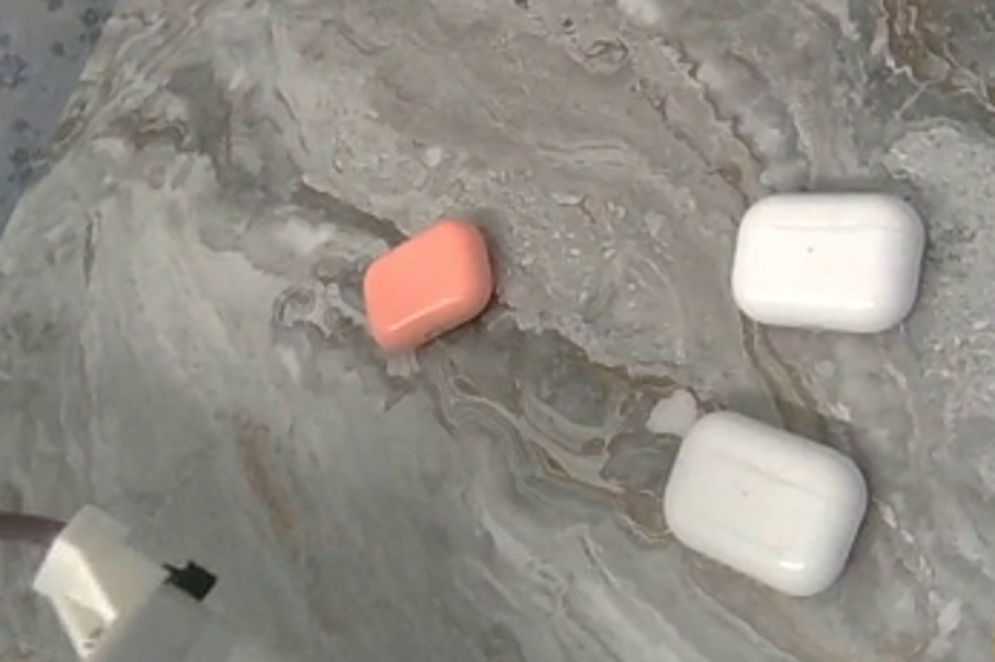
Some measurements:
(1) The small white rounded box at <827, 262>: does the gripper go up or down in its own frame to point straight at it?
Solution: down
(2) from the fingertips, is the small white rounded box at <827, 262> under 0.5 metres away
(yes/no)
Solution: yes
